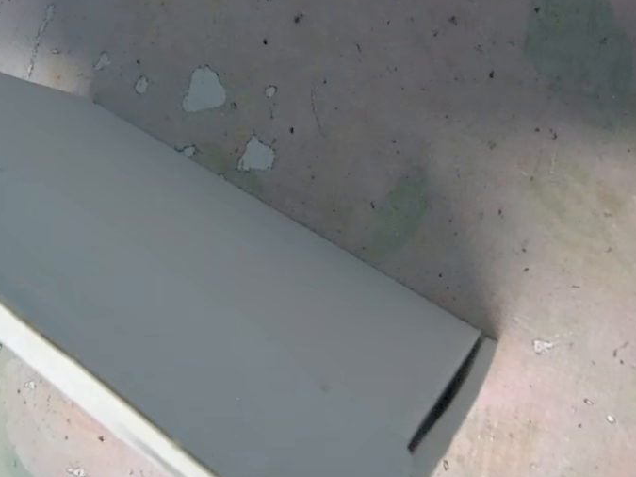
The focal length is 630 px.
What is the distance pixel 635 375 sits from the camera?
21.4cm

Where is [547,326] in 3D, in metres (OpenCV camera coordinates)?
(0.081, 0.029, 0.224)

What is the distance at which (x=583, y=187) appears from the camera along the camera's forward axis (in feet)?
0.704

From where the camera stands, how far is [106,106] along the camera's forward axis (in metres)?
0.289

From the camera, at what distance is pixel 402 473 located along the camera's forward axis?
116 mm

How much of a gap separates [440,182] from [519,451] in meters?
0.095

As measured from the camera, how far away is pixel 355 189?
0.809ft

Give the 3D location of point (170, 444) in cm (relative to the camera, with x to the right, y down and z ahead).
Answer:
(-2.2, 2.9, 9.9)

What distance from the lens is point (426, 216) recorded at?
0.237 meters

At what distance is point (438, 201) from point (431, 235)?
0.040ft

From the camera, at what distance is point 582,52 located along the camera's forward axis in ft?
0.690

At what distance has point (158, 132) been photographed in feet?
0.917

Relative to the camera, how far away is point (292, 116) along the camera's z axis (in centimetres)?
25.4

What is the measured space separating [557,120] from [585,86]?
1.4 cm

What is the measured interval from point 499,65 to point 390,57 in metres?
0.040

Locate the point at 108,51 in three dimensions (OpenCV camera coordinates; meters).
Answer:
(-0.093, -0.078, 0.286)
